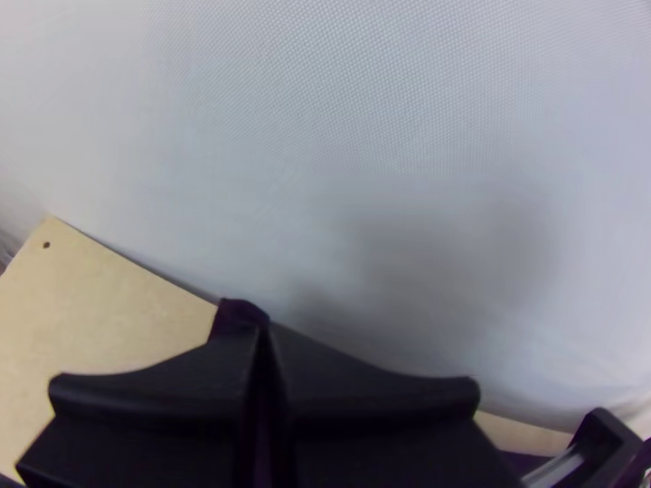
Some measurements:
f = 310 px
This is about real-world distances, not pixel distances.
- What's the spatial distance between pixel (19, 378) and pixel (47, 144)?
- Best guess: 175 millimeters.
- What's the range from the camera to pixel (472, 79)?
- 91 millimeters or so.
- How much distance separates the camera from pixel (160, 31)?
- Around 91 millimeters.
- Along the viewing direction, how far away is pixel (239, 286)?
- Approximately 217 millimeters.
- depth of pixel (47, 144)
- The depth is 144 millimeters.
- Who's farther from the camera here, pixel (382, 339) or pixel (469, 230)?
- I'd go with pixel (382, 339).
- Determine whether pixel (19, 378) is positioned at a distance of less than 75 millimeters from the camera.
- Nope
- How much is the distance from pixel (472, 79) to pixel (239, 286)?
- About 193 millimeters apart.
